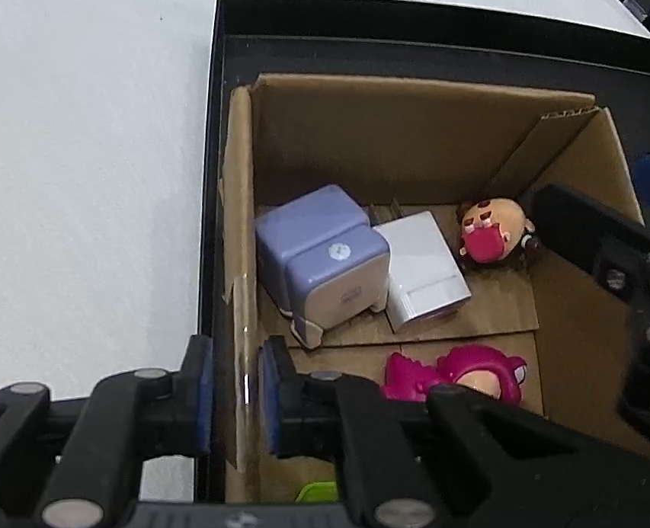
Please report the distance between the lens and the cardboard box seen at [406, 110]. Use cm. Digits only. 21.2
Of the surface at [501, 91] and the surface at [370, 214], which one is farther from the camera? surface at [370, 214]
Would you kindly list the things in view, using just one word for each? Box, gripper, figurines, containers, table
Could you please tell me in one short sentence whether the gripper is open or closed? The gripper is open.
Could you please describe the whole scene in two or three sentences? A robot gripper with black jaws is positioned over the edge of an open cardboard box. Inside the box are a purple rounded object, a white box-shaped item, two small figurines and part of something bright green. The box sits in a black surround beside a pale, plain surface.
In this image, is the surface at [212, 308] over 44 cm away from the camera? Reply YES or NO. NO
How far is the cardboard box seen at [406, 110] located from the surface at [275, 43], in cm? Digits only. 14.3
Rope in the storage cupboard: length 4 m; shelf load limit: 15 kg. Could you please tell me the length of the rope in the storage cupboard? 4 m
